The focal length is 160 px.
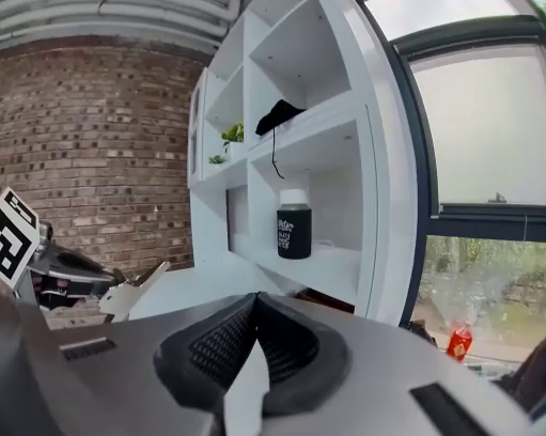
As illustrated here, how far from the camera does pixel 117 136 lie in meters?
0.657

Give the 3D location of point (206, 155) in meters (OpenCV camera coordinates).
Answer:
(-0.304, -0.290, 0.677)

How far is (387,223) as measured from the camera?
0.165m

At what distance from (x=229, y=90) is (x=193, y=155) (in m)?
0.439

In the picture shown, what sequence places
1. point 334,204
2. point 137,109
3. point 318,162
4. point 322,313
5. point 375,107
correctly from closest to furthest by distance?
point 322,313
point 375,107
point 318,162
point 334,204
point 137,109

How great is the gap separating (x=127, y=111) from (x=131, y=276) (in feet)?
3.462

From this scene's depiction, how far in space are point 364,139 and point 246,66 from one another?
429 millimetres

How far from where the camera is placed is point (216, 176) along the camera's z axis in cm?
59.3

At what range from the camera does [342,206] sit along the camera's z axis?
0.488 metres

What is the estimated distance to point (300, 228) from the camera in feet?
1.131

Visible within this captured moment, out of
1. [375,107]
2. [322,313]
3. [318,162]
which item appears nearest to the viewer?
[322,313]

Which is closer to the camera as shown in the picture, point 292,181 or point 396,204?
point 396,204

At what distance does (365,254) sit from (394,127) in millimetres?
169

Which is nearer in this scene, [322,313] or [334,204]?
[322,313]

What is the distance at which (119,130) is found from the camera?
2.164 feet

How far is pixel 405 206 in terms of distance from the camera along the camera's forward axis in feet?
0.616

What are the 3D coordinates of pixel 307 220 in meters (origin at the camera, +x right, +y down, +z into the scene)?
(0.075, 0.006, 0.349)

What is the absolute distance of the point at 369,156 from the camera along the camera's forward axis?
0.170 m

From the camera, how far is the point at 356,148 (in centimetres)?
27.0

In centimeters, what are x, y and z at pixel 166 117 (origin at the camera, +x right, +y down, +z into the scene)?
(-71.2, -68.4, 84.1)

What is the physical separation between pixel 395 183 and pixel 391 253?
0.280 ft

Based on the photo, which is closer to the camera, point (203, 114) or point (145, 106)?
point (203, 114)
